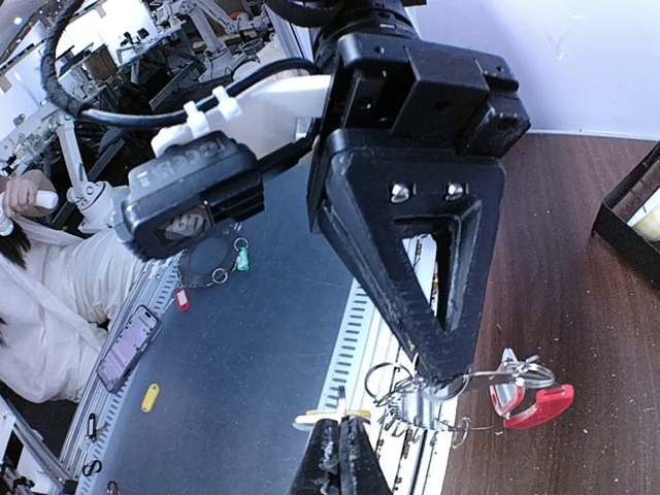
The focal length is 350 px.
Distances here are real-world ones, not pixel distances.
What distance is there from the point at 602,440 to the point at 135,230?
44.6cm

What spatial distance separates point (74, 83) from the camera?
2.22 meters

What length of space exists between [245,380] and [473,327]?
1.311 feet

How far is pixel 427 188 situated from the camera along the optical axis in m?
0.11

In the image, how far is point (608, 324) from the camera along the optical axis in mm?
334

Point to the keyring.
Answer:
[433,396]

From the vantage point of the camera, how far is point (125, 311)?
0.59m

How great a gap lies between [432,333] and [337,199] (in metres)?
0.05

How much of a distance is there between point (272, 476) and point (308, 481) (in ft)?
1.23

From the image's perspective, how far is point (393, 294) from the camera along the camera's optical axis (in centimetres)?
10.9

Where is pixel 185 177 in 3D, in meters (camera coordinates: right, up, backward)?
(-0.046, 0.021, -0.101)

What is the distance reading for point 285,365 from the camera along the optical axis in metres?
0.44

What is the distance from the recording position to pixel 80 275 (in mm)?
649

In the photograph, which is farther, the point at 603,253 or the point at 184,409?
the point at 184,409

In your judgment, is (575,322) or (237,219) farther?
(575,322)

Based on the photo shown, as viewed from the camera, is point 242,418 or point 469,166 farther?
point 242,418

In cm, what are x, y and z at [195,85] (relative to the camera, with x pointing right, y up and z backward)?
(-156.8, 178.9, -345.9)

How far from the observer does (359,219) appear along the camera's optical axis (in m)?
0.11
